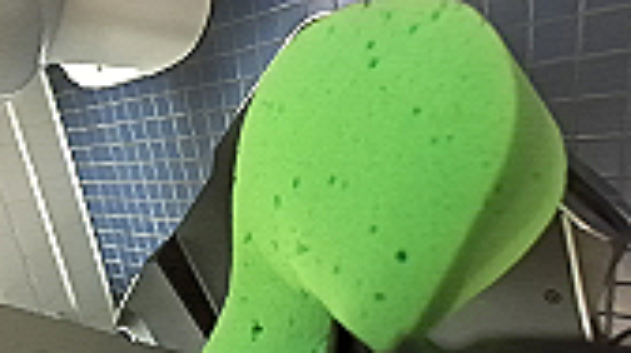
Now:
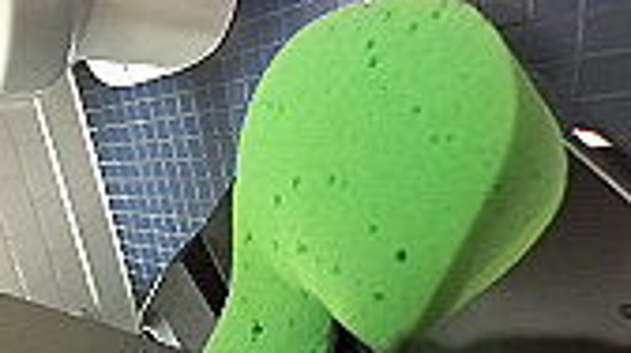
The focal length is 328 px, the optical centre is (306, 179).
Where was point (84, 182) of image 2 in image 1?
[59, 183]
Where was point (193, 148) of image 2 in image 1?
[170, 149]
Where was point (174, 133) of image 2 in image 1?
[151, 134]
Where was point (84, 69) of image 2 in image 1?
[58, 69]
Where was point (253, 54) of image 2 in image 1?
[228, 58]
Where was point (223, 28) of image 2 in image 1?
[197, 32]
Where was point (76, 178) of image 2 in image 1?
[51, 179]
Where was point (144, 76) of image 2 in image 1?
[119, 78]
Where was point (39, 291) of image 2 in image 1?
[13, 294]
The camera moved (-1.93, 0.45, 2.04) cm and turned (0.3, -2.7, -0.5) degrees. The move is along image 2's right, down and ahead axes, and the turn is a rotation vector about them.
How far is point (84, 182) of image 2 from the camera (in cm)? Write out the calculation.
Match in image 1: (59, 183)
Lens distortion: small
Without the rotation = (59, 183) rotated by (-0.3, 2.7, 0.5) degrees = (82, 183)
Shift in x = 82 - 84 = -2 px, too small to triangulate
Depth by eye ≈ 100.4 cm
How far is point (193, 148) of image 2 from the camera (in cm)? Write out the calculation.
Match in image 1: (170, 149)
Lens distortion: small
Without the rotation = (170, 149) rotated by (-0.3, 2.7, 0.5) degrees = (188, 150)
Shift in x = 188 - 193 = -5 px, too small to triangulate
Depth by eye ≈ 78.1 cm
